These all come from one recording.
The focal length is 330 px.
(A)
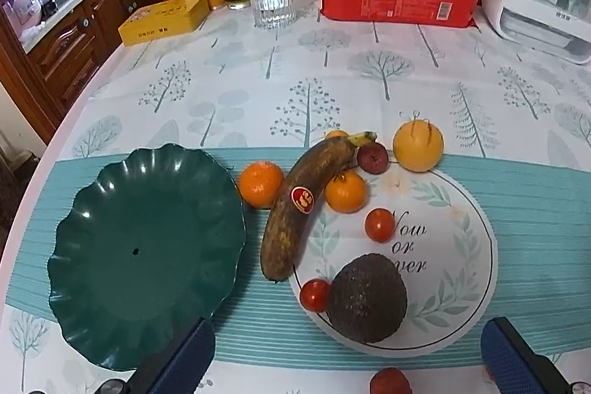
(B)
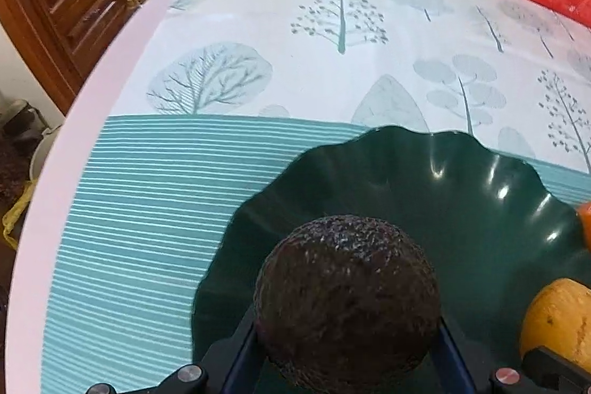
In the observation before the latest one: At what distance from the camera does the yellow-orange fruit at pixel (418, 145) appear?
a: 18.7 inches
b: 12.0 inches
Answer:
b
